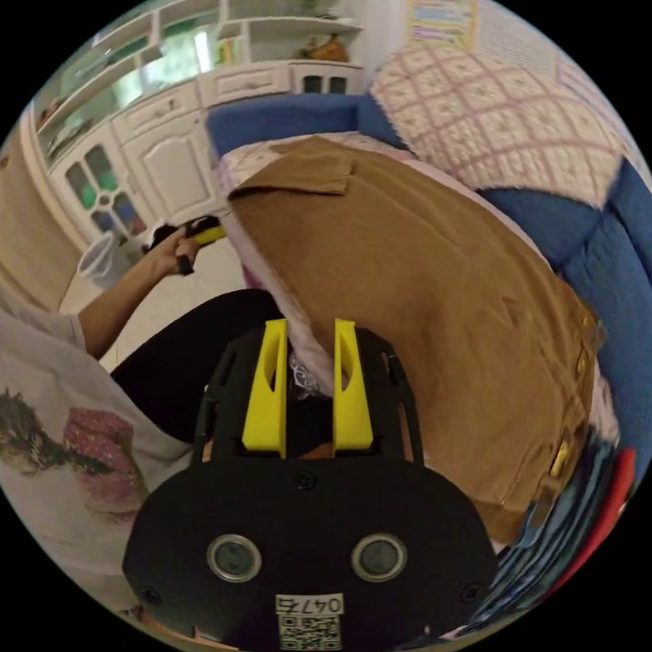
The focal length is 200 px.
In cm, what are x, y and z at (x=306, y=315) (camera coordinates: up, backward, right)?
(3.1, -56.7, -5.5)

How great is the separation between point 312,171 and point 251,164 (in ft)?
1.802

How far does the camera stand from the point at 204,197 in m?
2.015

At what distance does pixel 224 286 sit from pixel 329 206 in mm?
1428

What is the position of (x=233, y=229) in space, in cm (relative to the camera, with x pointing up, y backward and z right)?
(44.0, -81.7, -42.1)

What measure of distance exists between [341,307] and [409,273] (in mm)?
241

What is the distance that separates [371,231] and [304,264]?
27.3 centimetres

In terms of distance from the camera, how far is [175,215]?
1989 mm

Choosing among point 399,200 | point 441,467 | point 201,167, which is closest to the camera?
point 441,467

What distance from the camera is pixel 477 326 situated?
49.0cm

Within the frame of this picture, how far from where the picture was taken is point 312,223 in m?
0.723

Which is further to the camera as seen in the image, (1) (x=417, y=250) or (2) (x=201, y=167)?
(2) (x=201, y=167)

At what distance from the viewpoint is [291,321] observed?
57.6 cm

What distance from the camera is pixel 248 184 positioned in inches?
33.65

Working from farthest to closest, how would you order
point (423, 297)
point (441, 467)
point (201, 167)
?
point (201, 167)
point (423, 297)
point (441, 467)

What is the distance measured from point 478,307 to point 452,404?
0.991ft

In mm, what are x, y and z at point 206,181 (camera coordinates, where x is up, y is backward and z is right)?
(1700, -1808, -1395)

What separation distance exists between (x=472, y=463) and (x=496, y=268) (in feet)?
2.302

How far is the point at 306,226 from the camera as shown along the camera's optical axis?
28.34 inches

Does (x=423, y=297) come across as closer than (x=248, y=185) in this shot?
Yes

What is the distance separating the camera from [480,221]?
0.760m

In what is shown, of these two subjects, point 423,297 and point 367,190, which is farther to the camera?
point 367,190

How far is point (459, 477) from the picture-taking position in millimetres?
349
